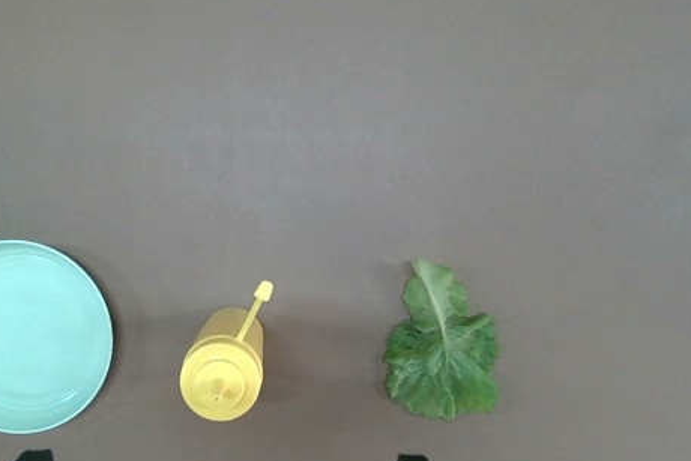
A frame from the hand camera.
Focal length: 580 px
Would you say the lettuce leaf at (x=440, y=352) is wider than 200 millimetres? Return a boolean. False
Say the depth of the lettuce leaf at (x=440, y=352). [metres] 0.574 metres
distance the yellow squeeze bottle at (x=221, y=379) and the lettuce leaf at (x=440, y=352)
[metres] 0.251 metres
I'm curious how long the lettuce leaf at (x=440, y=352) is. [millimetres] 153 millimetres
